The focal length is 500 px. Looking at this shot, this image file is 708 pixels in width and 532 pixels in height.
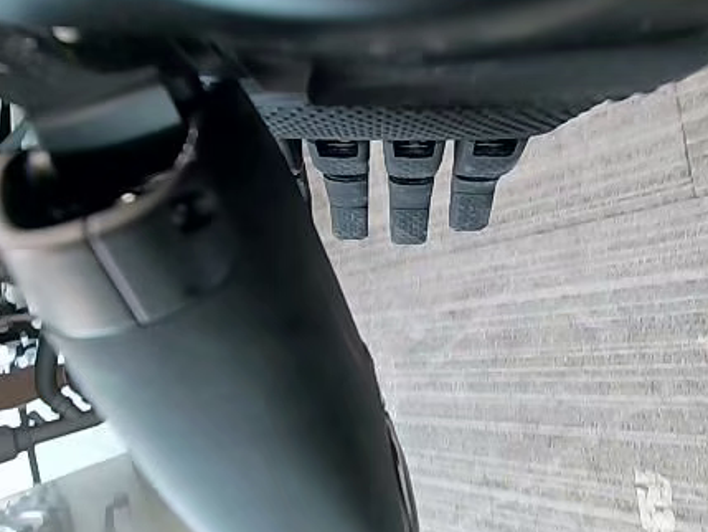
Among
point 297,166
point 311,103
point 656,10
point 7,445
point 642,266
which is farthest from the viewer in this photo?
point 7,445

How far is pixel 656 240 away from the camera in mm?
566

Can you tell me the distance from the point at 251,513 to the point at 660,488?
705 millimetres

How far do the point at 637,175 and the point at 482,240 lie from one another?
0.722 ft

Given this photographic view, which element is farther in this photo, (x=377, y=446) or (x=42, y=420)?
(x=42, y=420)

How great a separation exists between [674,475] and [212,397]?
2.316 feet

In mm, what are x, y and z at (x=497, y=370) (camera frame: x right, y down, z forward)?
(216, 159, 737)

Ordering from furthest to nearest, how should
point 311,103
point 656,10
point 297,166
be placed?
1. point 297,166
2. point 311,103
3. point 656,10

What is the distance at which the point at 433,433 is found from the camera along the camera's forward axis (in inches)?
33.03

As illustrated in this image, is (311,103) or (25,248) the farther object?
(311,103)

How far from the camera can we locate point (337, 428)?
0.207 ft

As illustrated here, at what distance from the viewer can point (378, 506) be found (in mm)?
71

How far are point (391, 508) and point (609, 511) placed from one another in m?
0.72

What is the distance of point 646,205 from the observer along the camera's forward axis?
567 mm

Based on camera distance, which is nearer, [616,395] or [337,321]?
[337,321]

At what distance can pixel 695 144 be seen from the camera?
0.52 m

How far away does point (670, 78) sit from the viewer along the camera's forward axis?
0.06m

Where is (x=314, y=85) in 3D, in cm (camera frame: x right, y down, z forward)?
(-0.5, -2.2, 6.1)

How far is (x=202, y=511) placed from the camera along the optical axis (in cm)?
6.3

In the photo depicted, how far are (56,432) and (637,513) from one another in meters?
1.08

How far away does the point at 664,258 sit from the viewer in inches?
22.16

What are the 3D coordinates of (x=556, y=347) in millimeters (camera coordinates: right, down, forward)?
(278, 113, 669)
